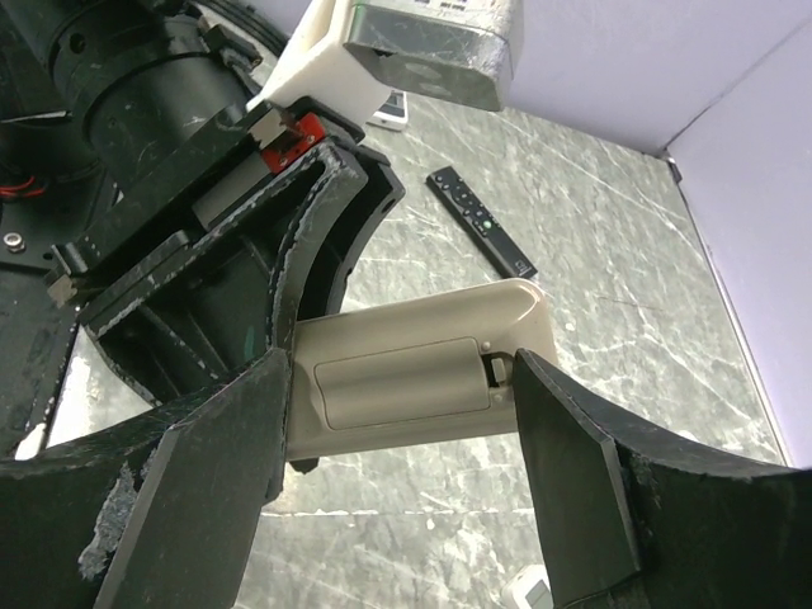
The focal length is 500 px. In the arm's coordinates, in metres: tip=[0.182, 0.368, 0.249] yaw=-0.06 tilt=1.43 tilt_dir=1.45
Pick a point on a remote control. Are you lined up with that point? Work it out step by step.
Remote control: at (447, 184)
Spot straight below the gripper: (383, 378)
Error right in the picture ≈ 0.133 m
Error up in the picture ≈ 0.321 m
Picture right, in the arm's axes = (cos(yaw), sin(yaw)) = (cos(-0.06), sin(-0.06)) = (0.998, -0.060)
Picture up, in the arm's axes = (-sin(yaw), cos(yaw)) = (0.060, 0.998)
Move = error right · picture right + error up · picture up = 0.133 · (0.998, -0.060) + 0.321 · (0.060, 0.998) = (0.152, 0.312) m
Target = tip + move = (0.182, 0.368) + (0.152, 0.312) = (0.334, 0.680) m
Length of the move = √(0.152² + 0.312²) = 0.347 m
Lined up (within 0.02 m)? 0.347 ≥ 0.02, so no
